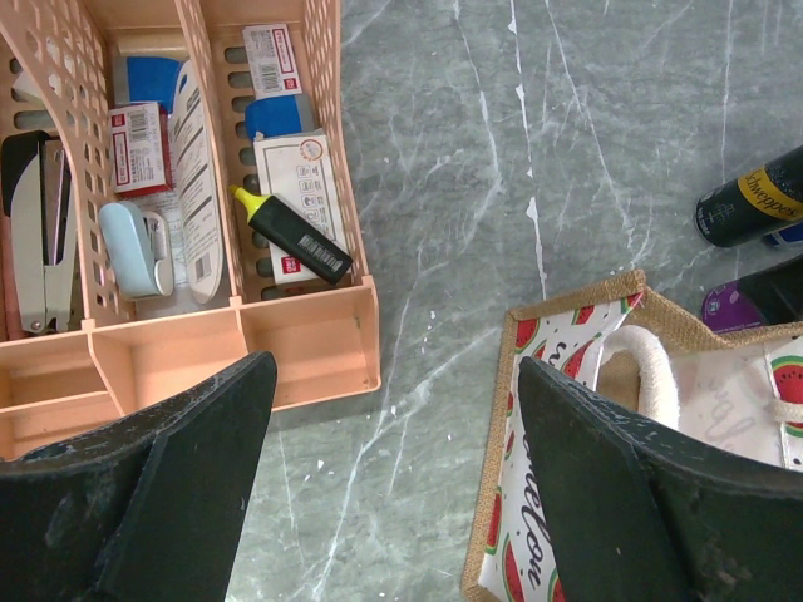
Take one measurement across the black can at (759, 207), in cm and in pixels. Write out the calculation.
True span ≈ 5.2 cm
Edge pixels: (744, 175), (771, 231)
Span in pixels = √((771 - 744)² + (231 - 175)²) = 62 px
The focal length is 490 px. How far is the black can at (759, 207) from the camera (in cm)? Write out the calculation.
Distance from the camera = focal length · true span / span in pixels = 490 · 5.2 / 62 = 41.1 cm
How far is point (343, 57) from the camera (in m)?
0.438
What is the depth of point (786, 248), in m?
0.484
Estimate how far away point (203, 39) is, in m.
0.336
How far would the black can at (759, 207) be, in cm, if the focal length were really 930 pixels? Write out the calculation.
Distance from the camera = focal length · true span / span in pixels = 930 · 5.2 / 62 = 78.0 cm
